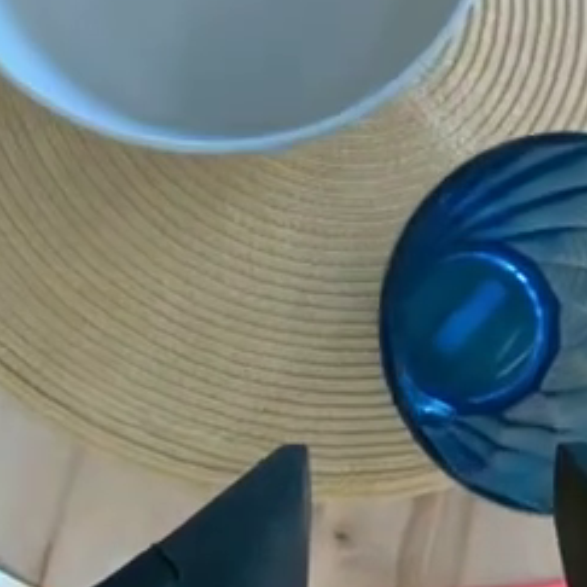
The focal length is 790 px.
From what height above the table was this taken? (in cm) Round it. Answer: about 29 cm
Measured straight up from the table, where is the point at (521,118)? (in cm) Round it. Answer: about 0 cm
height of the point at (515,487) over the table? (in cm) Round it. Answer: about 11 cm
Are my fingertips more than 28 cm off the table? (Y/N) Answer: N
